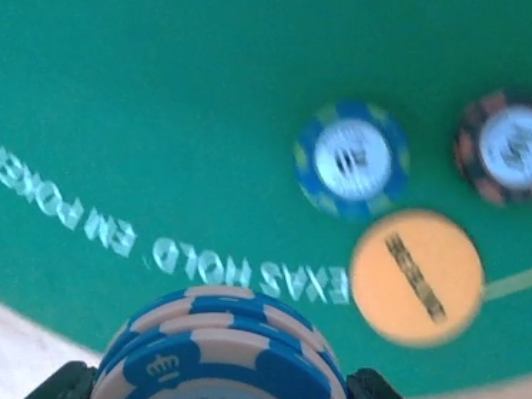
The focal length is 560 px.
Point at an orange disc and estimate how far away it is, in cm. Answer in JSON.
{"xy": [414, 268], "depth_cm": 21.1}
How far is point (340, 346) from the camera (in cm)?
21.8
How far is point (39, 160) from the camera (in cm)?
22.6
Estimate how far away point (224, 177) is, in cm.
21.9
